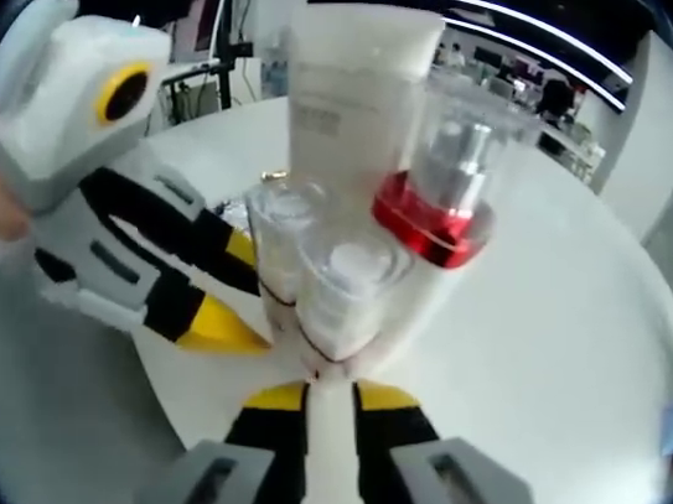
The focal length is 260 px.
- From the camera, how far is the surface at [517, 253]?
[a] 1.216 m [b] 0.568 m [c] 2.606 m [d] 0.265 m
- [d] 0.265 m
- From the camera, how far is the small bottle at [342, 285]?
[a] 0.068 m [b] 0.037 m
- [a] 0.068 m
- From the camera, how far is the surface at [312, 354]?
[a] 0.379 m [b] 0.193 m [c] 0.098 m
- [c] 0.098 m
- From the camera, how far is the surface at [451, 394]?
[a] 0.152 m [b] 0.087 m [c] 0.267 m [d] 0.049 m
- [a] 0.152 m
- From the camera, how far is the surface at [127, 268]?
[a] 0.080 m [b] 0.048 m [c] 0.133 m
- [a] 0.080 m
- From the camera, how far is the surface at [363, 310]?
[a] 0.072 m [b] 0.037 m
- [a] 0.072 m
